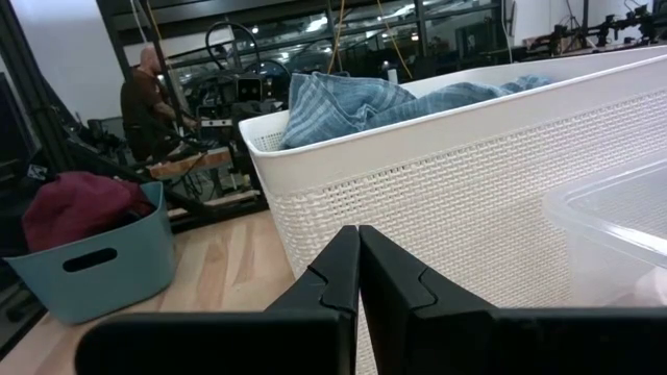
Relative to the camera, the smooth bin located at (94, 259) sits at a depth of 43.6 cm.
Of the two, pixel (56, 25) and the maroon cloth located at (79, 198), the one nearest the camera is the maroon cloth located at (79, 198).
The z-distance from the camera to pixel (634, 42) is 299.6 cm.
